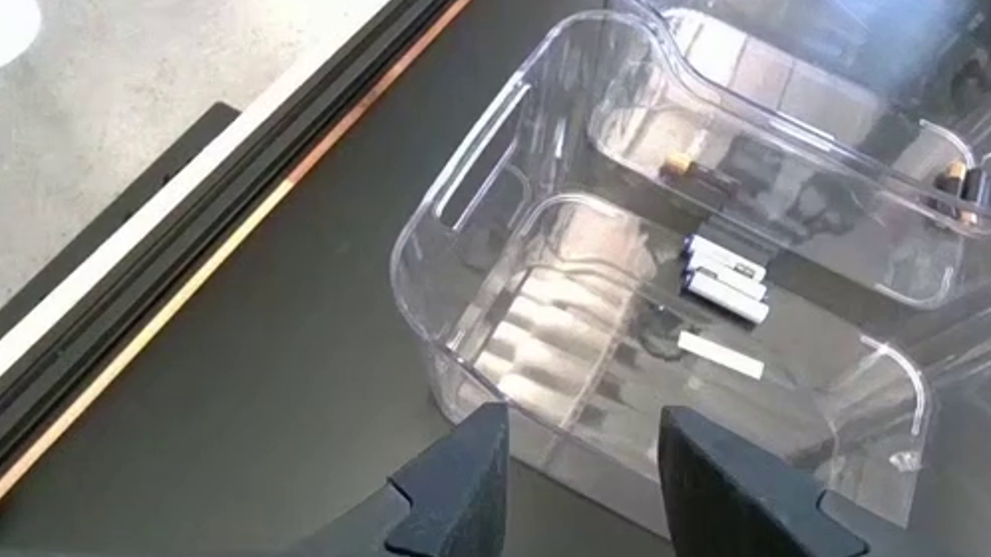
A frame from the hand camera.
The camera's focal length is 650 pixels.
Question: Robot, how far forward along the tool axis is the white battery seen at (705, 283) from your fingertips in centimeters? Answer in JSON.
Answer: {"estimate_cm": 21.2}

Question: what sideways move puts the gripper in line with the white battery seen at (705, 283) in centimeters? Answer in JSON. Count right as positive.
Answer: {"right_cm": 7.8}

